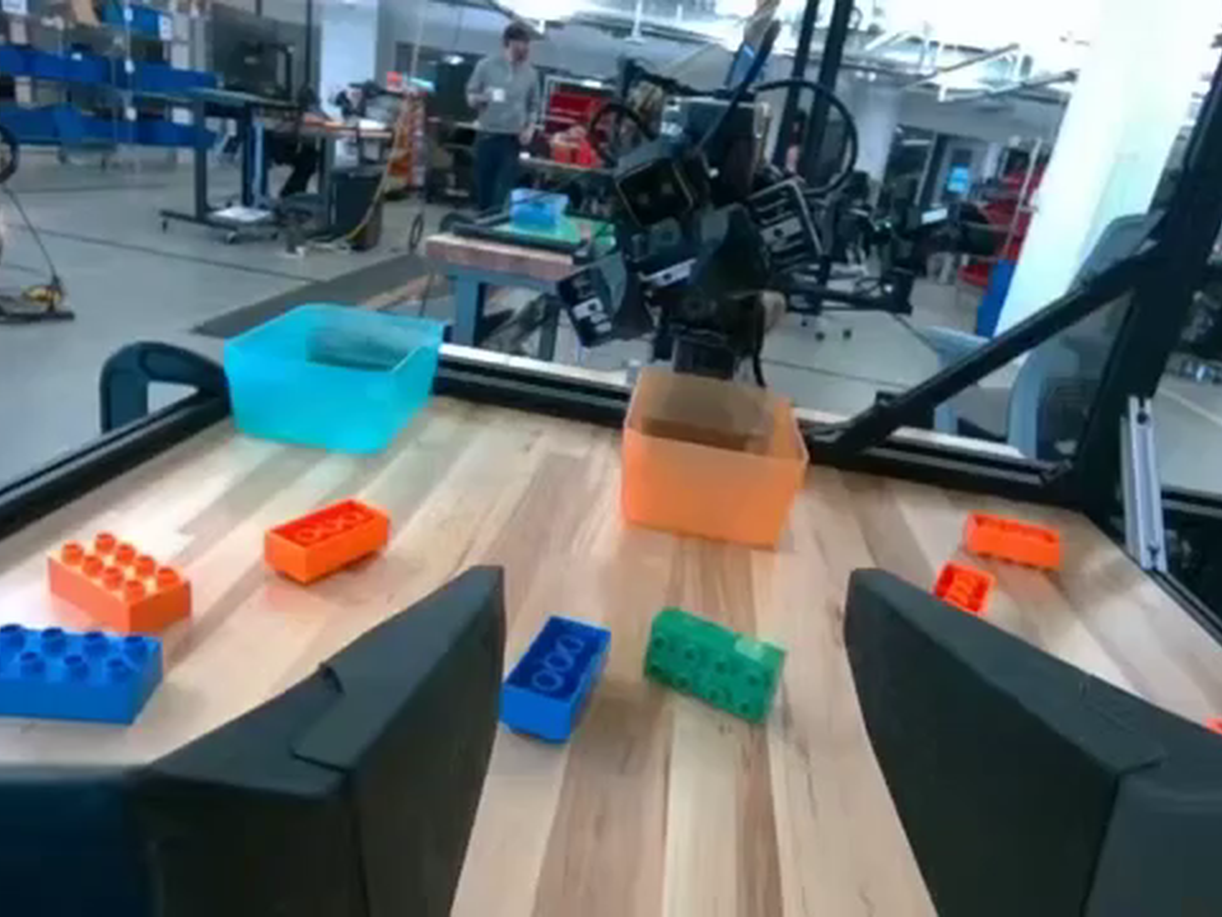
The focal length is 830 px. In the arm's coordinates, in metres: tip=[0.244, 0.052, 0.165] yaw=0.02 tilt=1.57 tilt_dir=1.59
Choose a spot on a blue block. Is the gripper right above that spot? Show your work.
Blue block: at (54, 673)
Going straight down, the gripper lands: below the picture
Offset right in the picture: about -0.211 m
Offset up in the picture: about 0.175 m
Picture right, in the arm's axes = (cos(yaw), sin(yaw)) = (cos(0.02), sin(0.02)) = (1.000, 0.020)
Picture up, in the arm's axes = (-sin(yaw), cos(yaw)) = (-0.020, 1.000)
Move = offset right * picture right + offset up * picture up = -0.211 * (1.000, 0.020) + 0.175 * (-0.020, 1.000) = (-0.214, 0.171) m
Goal = tip + move = (0.244, 0.052) + (-0.214, 0.171) = (0.030, 0.223) m
Distance to move = sqrt((-0.214)^2 + 0.171^2) = 0.274 m
Lined up (within 0.02 m)? 0.274 >= 0.02, so no
